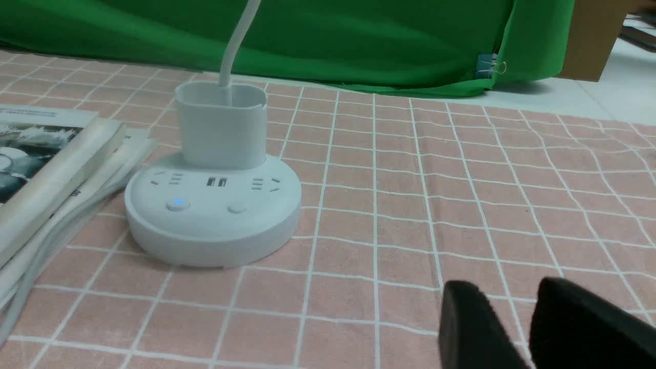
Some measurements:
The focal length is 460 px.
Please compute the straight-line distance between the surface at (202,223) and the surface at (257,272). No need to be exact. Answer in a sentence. Between the surface at (202,223) and the surface at (257,272), the distance is 0.05 metres.
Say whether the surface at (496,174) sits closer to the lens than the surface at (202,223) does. nope
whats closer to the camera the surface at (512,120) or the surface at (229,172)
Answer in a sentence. Of the surface at (512,120) and the surface at (229,172), the shallower in depth is the surface at (229,172).
